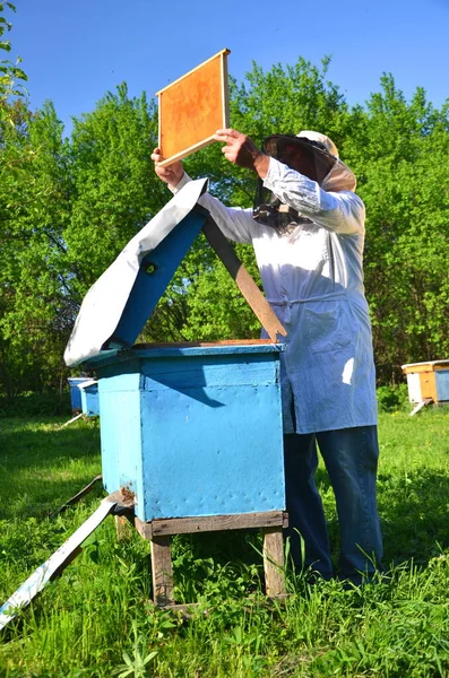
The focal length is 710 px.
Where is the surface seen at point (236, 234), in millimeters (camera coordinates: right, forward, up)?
(58, 3289, 486)

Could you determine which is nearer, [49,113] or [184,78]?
[184,78]

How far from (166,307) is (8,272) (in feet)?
16.1

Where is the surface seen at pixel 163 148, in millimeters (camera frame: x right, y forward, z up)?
(-256, 2969, 799)

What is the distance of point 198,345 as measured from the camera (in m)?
2.57

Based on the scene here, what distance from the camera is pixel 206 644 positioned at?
2359mm

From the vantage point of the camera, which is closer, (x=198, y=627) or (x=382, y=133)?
(x=198, y=627)

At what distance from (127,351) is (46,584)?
34.7 inches

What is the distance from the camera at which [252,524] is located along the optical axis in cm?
254

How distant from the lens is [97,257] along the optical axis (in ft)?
66.3

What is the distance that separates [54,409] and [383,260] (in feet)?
33.4

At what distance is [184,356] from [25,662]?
111 centimetres

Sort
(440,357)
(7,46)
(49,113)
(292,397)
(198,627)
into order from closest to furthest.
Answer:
(198,627) < (292,397) < (7,46) < (440,357) < (49,113)

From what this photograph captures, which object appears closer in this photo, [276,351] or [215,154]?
[276,351]

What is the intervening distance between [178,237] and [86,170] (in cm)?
2017

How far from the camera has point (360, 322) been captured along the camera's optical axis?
2.97m

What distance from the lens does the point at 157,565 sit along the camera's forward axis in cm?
255

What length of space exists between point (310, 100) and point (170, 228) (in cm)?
1908

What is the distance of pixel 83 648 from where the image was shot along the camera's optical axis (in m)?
2.26

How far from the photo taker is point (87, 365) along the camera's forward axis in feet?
10.8

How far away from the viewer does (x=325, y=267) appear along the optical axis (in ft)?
9.82

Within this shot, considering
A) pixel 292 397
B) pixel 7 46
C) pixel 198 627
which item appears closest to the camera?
pixel 198 627

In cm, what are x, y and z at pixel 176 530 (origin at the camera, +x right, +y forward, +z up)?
(-17, 251, -68)
